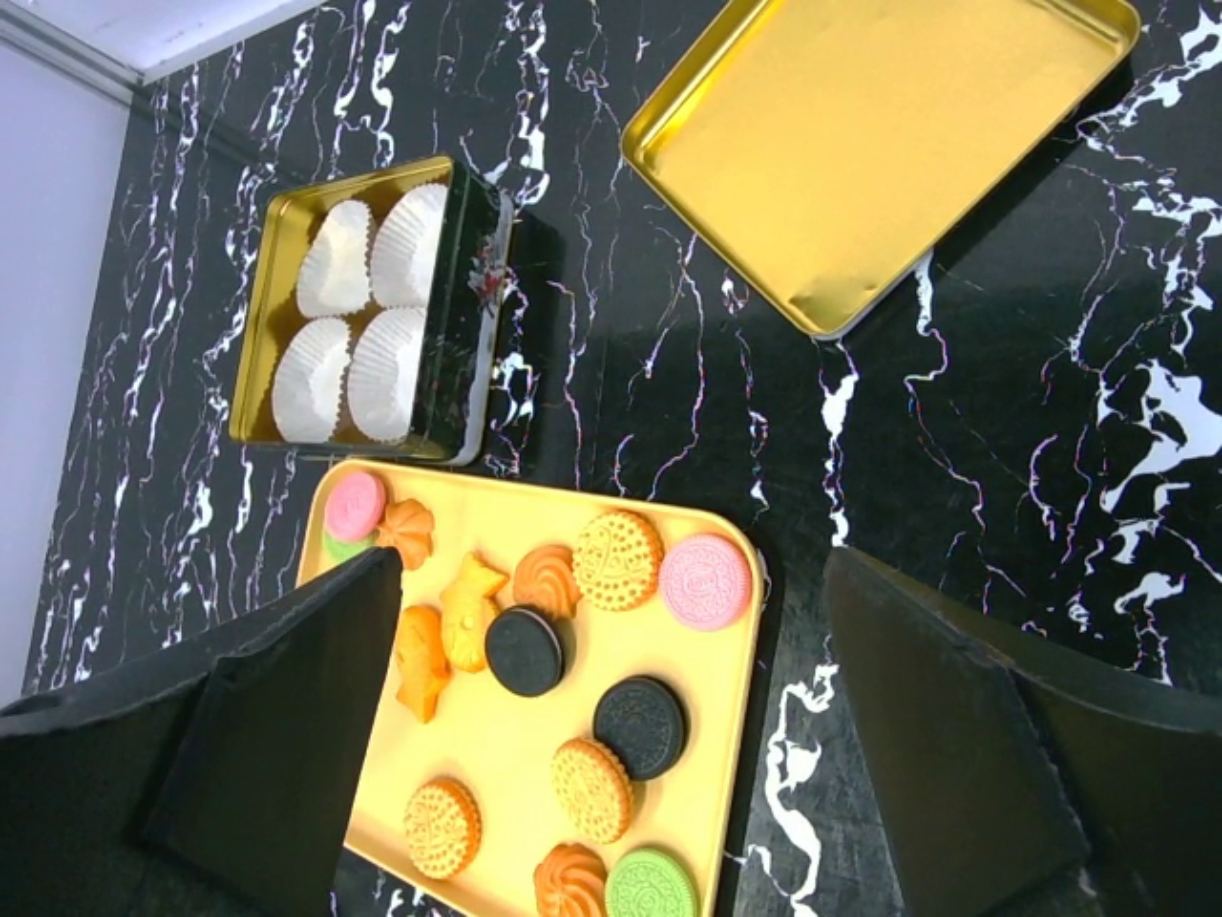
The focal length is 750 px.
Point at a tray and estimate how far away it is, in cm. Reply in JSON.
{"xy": [821, 134], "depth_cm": 35.8}
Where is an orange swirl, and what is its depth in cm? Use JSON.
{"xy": [569, 877], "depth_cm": 35.0}
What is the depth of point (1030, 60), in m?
0.32
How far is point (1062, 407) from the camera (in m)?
0.29
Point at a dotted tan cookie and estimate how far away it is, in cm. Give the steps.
Location: (617, 558)
Edge pixels: (607, 610), (625, 512)
Apparent size = sqrt((625 - 607)^2 + (610 - 512)^2) = 100 px
Real size: about 4.8 cm
Depth = focal length * real size / apparent size = 750 * 4.8 / 100 = 36.0 cm
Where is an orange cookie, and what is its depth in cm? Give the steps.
Location: (592, 784)
Edge pixels: (569, 742), (618, 839)
Apparent size = sqrt((618 - 569)^2 + (839 - 742)^2) = 109 px
Real size: about 4.7 cm
Depth = focal length * real size / apparent size = 750 * 4.7 / 109 = 32.3 cm
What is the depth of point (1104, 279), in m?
0.29
